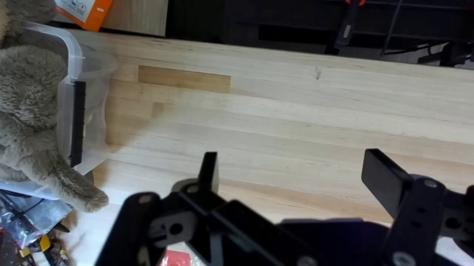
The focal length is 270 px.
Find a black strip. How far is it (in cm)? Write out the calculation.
Pixel: (77, 123)
Edge pixels: (75, 165), (80, 81)
Size in pixels = √((80 - 75)² + (165 - 81)²) = 84 px
Physical size ≈ 13.3 cm
Distance = focal length × physical size / size in pixels = 270 × 13.3 / 84 = 42.8 cm
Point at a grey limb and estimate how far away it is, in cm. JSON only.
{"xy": [74, 185], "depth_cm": 41.0}
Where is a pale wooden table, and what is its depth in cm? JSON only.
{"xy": [237, 121], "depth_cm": 51.7}
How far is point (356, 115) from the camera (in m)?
0.481
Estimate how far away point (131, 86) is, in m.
0.539
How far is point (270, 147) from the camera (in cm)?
51.5
